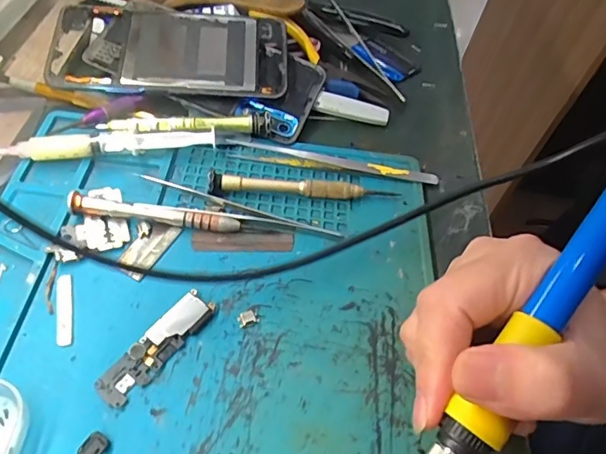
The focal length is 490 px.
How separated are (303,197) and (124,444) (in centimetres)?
16.5

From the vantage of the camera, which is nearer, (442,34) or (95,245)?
(95,245)

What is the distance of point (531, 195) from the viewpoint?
1.046 metres

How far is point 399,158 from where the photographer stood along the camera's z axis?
32.9 cm

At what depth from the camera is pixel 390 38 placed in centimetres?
41.3

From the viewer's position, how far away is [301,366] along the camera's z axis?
23.7 cm

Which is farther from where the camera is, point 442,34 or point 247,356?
point 442,34

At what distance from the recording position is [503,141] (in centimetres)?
103.4

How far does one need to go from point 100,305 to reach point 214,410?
7.9cm

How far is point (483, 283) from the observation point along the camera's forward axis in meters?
0.185

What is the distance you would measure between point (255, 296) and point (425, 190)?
0.132 m

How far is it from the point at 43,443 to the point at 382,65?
33.7cm

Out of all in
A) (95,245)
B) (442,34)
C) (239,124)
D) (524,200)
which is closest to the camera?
(95,245)

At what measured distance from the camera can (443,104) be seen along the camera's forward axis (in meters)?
0.376

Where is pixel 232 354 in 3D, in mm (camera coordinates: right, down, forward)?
(-34, 62, 237)

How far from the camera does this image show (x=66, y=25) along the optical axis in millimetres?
334

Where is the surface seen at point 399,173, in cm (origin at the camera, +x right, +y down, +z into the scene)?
(6.1, -3.5, 32.0)

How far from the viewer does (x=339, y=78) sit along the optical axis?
1.192ft

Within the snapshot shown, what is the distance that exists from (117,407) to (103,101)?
20.6 centimetres

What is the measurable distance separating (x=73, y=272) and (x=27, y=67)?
0.654 ft

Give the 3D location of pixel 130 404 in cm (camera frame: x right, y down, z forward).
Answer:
(-7.7, 7.9, 21.6)

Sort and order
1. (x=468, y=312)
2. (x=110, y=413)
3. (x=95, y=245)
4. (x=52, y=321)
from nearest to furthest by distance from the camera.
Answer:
1. (x=468, y=312)
2. (x=110, y=413)
3. (x=52, y=321)
4. (x=95, y=245)

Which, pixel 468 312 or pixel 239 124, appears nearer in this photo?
pixel 468 312
